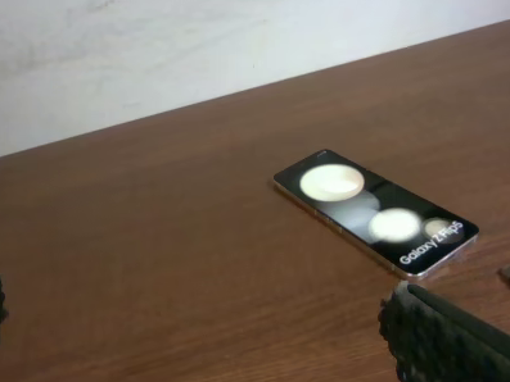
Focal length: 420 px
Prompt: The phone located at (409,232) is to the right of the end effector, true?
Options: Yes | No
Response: Yes

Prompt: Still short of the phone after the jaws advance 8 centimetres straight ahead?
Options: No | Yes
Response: Yes

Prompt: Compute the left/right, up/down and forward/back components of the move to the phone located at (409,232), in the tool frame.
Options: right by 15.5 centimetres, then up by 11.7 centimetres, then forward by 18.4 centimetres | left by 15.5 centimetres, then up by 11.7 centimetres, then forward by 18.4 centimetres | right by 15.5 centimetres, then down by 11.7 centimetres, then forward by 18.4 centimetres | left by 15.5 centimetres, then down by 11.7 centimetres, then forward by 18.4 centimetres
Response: right by 15.5 centimetres, then down by 11.7 centimetres, then forward by 18.4 centimetres

